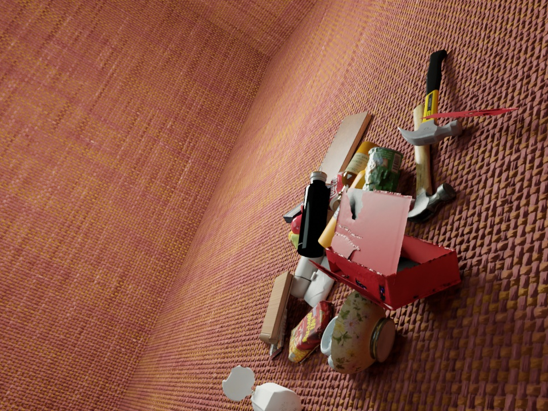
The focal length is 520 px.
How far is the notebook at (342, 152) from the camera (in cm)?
150.5
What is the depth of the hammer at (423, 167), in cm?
105.3
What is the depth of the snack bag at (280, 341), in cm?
131.1
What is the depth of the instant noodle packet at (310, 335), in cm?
111.9
